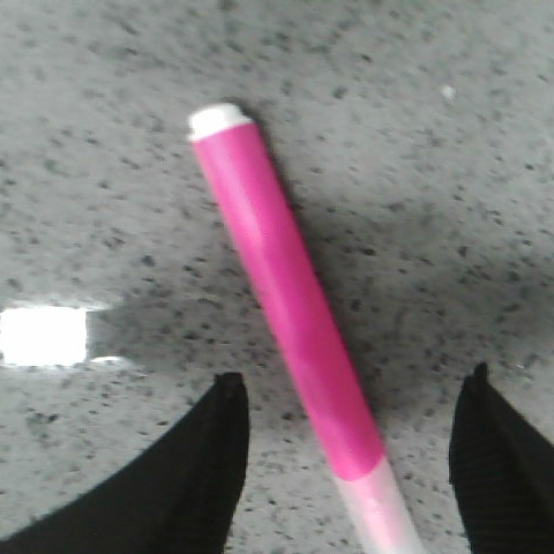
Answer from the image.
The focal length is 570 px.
Input: Where is the pen near x=225, y=139 relative to my fingertips, in my own frame in cm?
Output: left by 2.9 cm, up by 5.1 cm, forward by 3.4 cm
